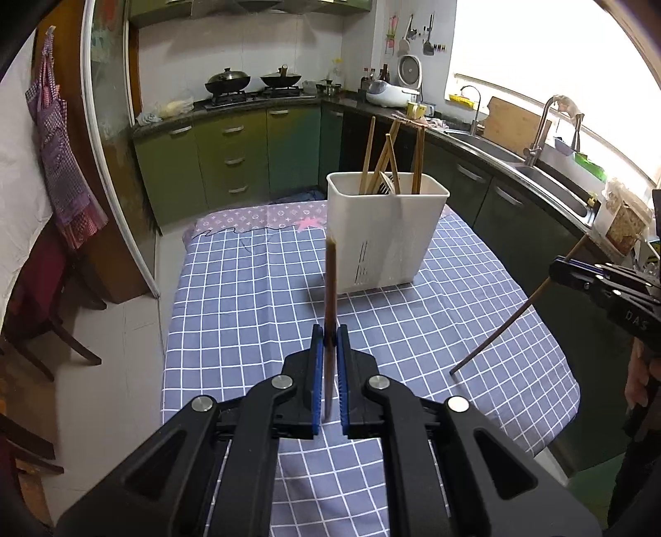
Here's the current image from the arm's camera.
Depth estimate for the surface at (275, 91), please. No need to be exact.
Approximately 147 cm.
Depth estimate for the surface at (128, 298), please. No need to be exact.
Approximately 114 cm.
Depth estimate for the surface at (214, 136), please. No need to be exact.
Approximately 132 cm.
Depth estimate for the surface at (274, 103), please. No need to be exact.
Approximately 136 cm.
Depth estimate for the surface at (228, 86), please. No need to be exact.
Approximately 127 cm.
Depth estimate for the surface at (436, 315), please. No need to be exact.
Approximately 34 cm.
